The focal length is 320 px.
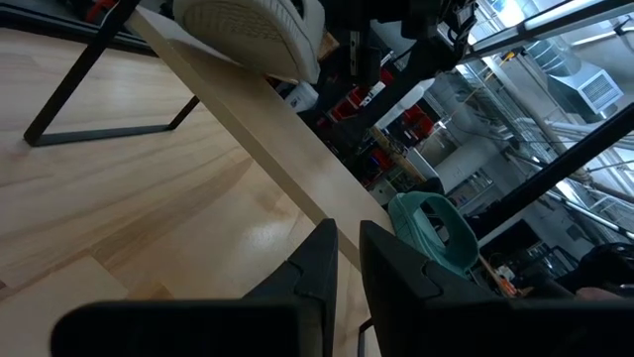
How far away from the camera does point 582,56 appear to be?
303.7 cm

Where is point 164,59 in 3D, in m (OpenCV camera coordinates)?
(-0.126, -0.099, 0.260)

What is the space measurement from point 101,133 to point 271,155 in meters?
0.219

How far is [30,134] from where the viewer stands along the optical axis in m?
0.275

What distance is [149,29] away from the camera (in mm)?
256

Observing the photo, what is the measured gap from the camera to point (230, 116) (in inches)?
10.07

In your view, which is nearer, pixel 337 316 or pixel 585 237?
pixel 337 316

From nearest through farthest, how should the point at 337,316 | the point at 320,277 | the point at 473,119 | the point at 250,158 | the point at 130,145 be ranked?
the point at 320,277 < the point at 130,145 < the point at 337,316 < the point at 250,158 < the point at 473,119

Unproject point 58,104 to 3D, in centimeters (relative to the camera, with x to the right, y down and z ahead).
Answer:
(-22.8, -6.7, 27.8)

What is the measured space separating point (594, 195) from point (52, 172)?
4583mm

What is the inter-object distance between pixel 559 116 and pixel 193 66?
4.096 metres

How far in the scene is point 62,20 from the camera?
16.02 inches

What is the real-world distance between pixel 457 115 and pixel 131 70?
3.681 meters

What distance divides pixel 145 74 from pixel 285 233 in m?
0.342

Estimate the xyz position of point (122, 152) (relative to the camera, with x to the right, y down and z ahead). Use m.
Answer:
(-0.218, -0.032, 0.352)

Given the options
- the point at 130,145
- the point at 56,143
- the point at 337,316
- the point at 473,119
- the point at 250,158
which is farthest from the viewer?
the point at 473,119

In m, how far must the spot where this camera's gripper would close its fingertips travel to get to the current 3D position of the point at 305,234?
0.474

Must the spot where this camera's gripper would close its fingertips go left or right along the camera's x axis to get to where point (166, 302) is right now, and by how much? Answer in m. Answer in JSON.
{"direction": "left", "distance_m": 0.027}

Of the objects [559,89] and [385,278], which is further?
[559,89]

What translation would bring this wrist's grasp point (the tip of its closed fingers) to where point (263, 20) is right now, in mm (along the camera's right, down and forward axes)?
(-53, -142, 136)

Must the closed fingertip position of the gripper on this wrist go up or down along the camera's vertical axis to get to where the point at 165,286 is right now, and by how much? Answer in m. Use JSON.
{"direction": "down", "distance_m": 0.073}

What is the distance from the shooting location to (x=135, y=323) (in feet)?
0.116

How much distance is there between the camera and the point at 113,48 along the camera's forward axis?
49.2cm

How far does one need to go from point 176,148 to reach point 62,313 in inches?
10.59

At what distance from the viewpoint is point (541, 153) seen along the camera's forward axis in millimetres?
3515

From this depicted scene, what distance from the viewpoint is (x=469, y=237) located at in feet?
1.248

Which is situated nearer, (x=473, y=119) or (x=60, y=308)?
(x=60, y=308)
